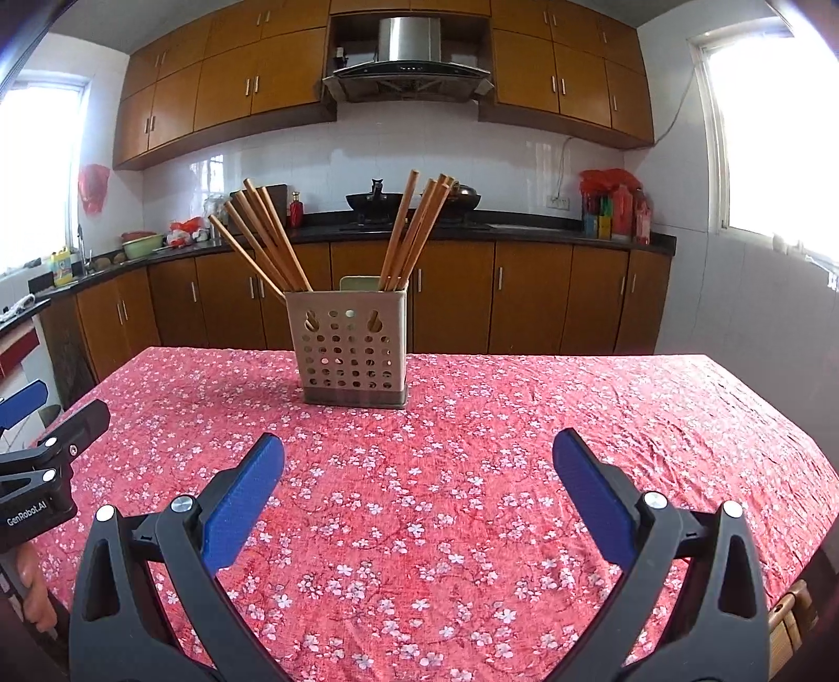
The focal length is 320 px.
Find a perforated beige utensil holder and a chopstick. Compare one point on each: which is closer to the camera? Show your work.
Perforated beige utensil holder: pixel (347, 337), depth ≈ 33.6 cm
Chopstick: pixel (400, 223), depth ≈ 26.2 cm
Compare the depths: 26.2 < 33.6
Closer to the camera: chopstick
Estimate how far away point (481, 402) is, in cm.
38.3
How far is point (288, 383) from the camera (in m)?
0.413
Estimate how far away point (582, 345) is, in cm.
160.4
